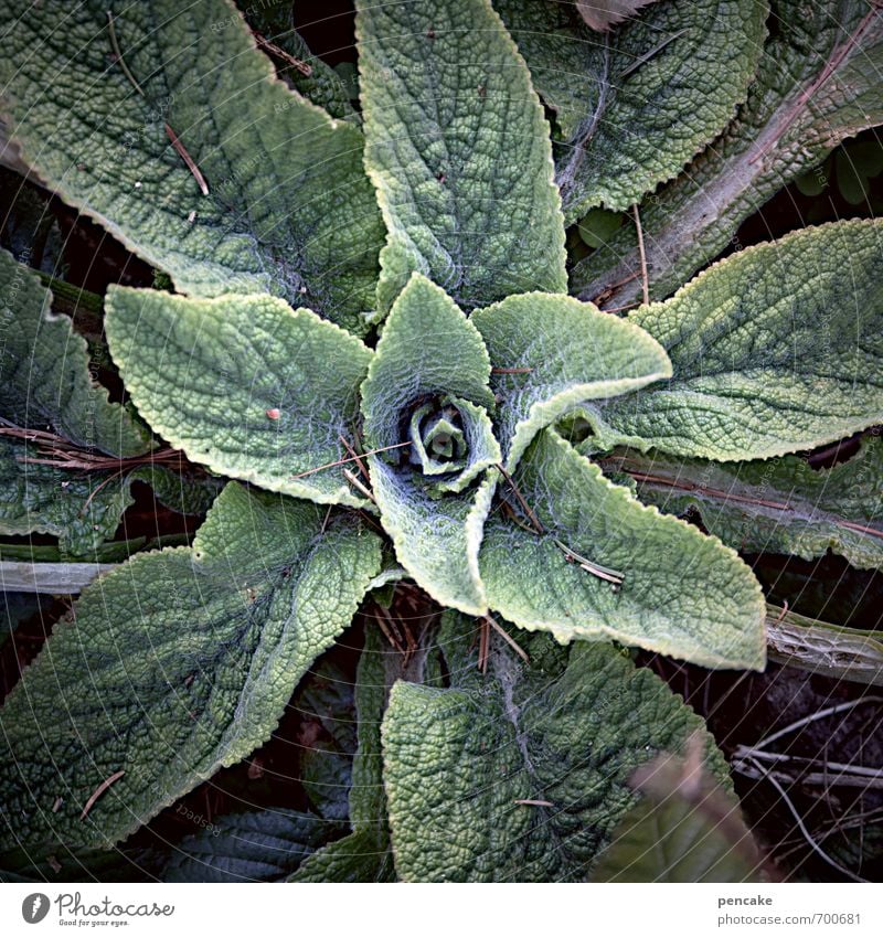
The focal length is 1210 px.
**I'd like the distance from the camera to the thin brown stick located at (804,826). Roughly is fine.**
0.44 metres

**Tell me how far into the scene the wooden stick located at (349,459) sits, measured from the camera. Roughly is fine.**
0.40 metres

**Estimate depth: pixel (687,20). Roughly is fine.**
0.42 metres

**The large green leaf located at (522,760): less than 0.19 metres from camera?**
no

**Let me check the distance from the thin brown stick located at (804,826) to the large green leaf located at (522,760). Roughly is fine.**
0.11 metres

